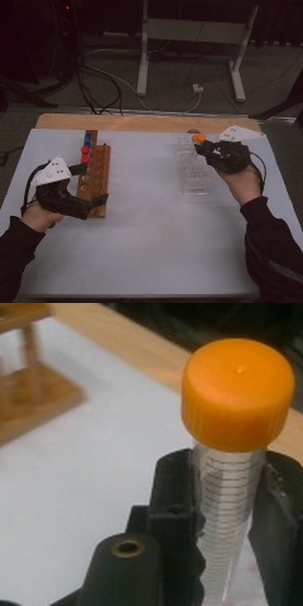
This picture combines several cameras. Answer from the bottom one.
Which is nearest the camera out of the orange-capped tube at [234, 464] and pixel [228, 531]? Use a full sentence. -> In the depth comparison of the orange-capped tube at [234, 464] and pixel [228, 531], the closer one is the orange-capped tube at [234, 464].
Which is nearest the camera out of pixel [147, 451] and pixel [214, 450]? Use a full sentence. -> In the depth comparison of pixel [147, 451] and pixel [214, 450], the closer one is pixel [214, 450].
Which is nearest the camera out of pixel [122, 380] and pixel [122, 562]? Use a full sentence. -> In the depth comparison of pixel [122, 380] and pixel [122, 562], the closer one is pixel [122, 562].
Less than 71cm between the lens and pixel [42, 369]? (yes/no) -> yes
